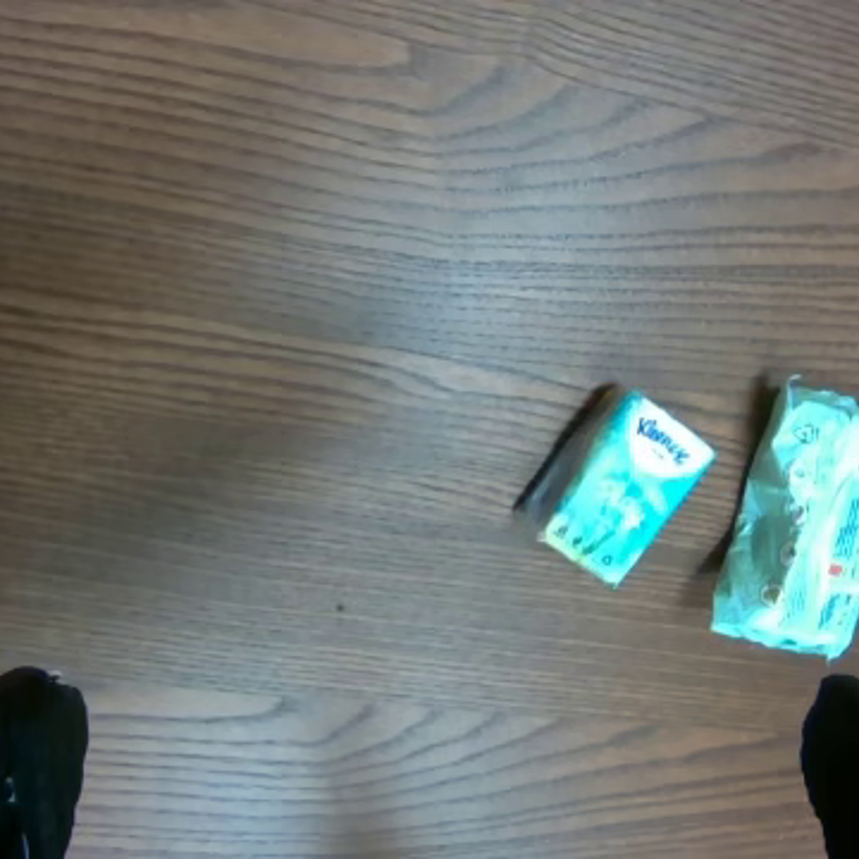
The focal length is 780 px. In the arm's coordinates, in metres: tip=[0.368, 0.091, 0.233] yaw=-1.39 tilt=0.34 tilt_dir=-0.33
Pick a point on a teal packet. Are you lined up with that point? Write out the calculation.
Teal packet: at (833, 452)
Going straight down, the gripper lands at: (339, 417)
Offset right in the picture ≈ 0.216 m
Offset up in the picture ≈ -0.014 m
Picture right, in the arm's axes = (cos(yaw), sin(yaw)) = (cos(-1.39), sin(-1.39)) = (0.180, -0.984)
Picture up, in the arm's axes = (-sin(yaw), cos(yaw)) = (0.984, 0.180)
Move = offset right · picture right + offset up · picture up = 0.216 · (0.180, -0.984) + (-0.014) · (0.984, 0.180) = (0.025, -0.215) m
Target = tip + move = (0.368, 0.091) + (0.025, -0.215) = (0.393, -0.124) m
Distance to move = √(0.025² + (-0.215)²) = 0.216 m
Lined up (within 0.02 m)? 0.216 ≥ 0.02, so no
